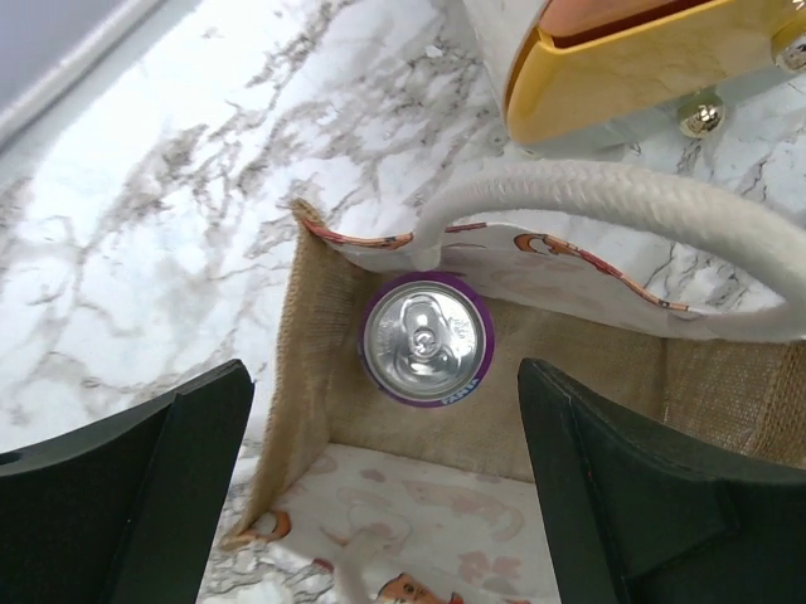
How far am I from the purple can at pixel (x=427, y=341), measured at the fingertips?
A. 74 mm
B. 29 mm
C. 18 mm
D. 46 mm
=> A.
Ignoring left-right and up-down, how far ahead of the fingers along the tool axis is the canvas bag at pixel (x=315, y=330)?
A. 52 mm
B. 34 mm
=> A.
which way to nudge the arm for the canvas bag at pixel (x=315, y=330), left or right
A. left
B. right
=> A.
